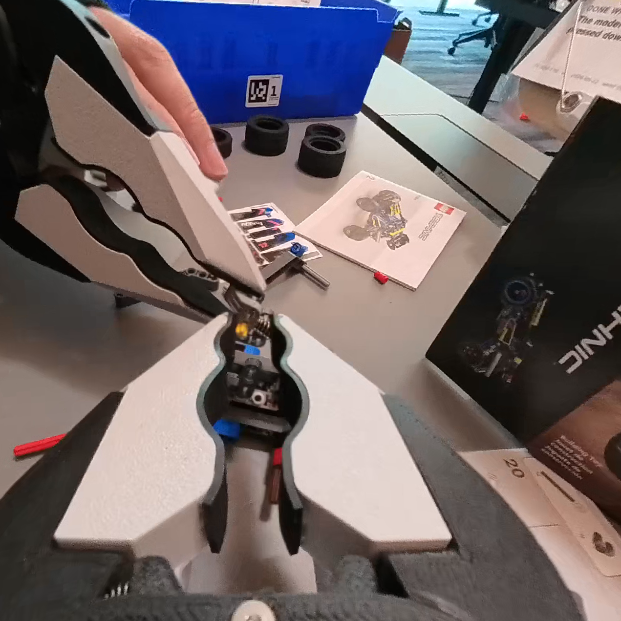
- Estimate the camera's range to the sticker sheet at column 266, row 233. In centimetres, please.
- 31.4 cm
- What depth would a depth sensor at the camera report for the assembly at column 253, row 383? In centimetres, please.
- 17.0 cm
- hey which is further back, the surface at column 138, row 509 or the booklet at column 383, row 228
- The booklet at column 383, row 228
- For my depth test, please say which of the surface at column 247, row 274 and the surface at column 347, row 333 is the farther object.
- The surface at column 347, row 333
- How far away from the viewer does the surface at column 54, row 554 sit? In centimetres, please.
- 5.2 cm
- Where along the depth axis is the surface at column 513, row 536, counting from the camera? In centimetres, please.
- 6.6 cm
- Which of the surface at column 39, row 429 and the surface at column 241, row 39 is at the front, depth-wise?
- The surface at column 39, row 429
